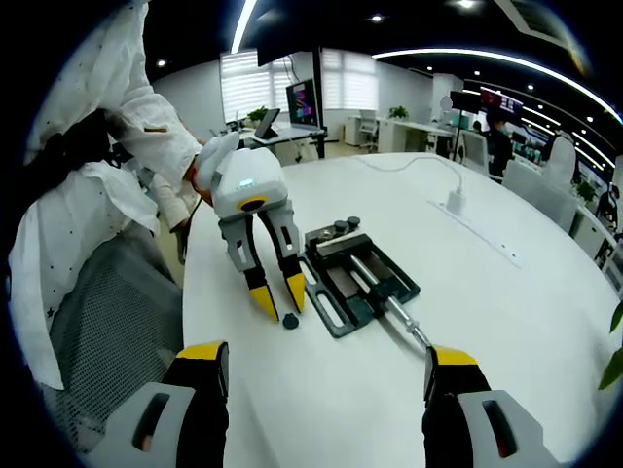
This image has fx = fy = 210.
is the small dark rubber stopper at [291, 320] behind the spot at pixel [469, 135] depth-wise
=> no
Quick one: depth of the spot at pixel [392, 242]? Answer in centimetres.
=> 34.5 cm
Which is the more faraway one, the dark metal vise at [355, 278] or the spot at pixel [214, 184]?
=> the dark metal vise at [355, 278]
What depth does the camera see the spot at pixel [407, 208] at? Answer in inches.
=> 17.4 in
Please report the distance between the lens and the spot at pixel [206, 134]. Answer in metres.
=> 3.319 m
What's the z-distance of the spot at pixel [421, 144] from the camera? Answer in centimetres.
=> 335.4 cm
